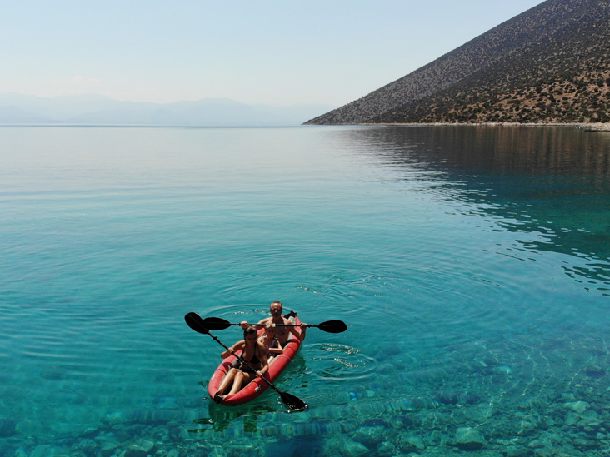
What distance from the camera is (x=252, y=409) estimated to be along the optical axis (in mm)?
11086

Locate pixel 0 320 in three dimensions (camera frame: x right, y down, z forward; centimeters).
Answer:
(-855, 258, 1508)

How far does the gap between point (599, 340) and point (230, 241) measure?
14.7 m

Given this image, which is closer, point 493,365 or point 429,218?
point 493,365

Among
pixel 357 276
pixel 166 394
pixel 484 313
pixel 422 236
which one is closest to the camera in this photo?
pixel 166 394

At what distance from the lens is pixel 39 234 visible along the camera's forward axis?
25808 mm

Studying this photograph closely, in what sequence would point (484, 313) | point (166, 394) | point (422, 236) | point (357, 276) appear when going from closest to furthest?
point (166, 394)
point (484, 313)
point (357, 276)
point (422, 236)

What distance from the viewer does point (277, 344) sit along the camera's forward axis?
13.2m

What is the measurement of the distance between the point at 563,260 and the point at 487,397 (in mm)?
11959

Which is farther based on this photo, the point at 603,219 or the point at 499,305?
the point at 603,219

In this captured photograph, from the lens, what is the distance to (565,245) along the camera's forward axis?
24.0m

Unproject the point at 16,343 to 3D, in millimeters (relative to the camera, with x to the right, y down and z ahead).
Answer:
(-7316, 2917, 13633)

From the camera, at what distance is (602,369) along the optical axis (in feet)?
42.7

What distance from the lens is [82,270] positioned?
19.9m

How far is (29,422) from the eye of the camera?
404 inches

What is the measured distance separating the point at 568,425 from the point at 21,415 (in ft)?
34.3

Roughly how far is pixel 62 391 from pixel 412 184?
35917 mm

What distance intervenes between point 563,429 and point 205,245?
1618 cm

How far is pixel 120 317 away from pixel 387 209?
67.4ft

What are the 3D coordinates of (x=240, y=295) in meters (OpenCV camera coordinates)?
(-2.04, 2.13, 17.43)

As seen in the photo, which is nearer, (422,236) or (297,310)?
(297,310)

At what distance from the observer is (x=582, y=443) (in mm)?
10239

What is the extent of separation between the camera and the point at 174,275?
63.8 feet
